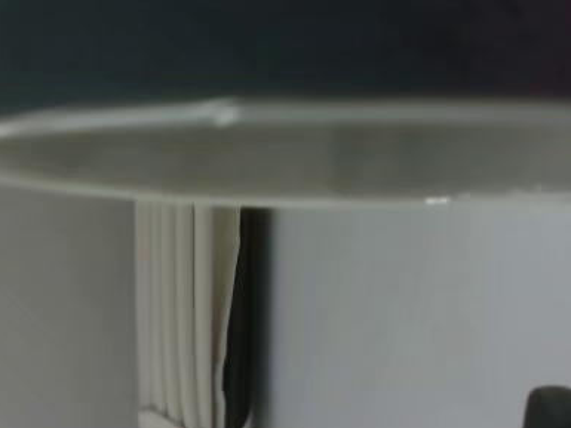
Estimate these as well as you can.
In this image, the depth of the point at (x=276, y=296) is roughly 114 centimeters.
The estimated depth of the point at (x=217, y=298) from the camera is 117 centimeters.
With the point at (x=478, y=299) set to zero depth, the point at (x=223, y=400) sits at 48 centimeters.
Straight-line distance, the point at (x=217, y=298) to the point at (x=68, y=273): 36 centimeters.
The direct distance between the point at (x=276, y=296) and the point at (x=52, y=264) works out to 45 centimeters.
